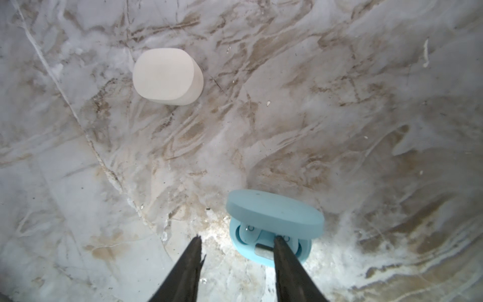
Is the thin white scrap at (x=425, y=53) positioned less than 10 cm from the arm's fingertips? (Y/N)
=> N.
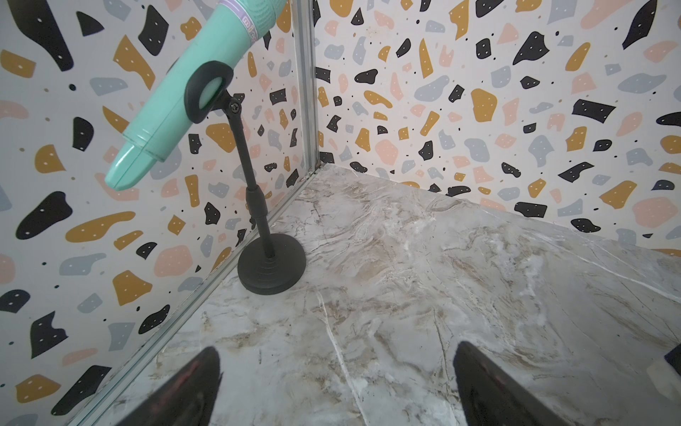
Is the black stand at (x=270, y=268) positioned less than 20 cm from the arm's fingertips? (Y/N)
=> N.
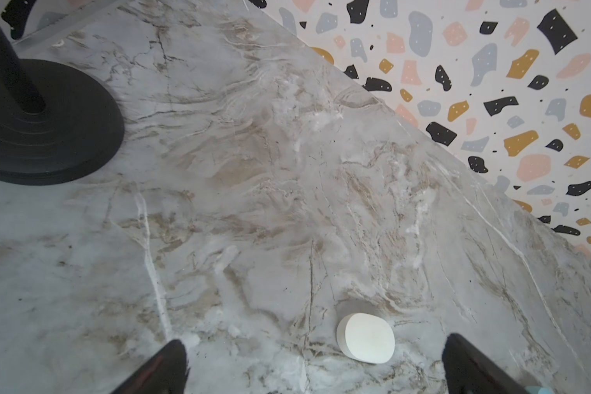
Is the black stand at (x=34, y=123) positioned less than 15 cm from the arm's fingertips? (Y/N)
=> N.
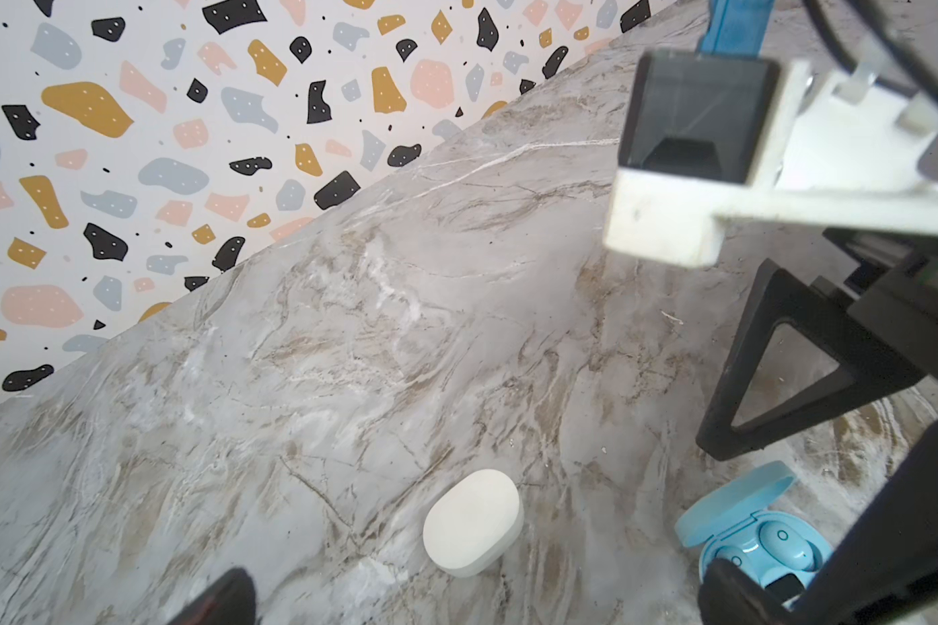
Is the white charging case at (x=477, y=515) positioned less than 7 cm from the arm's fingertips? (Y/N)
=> N.
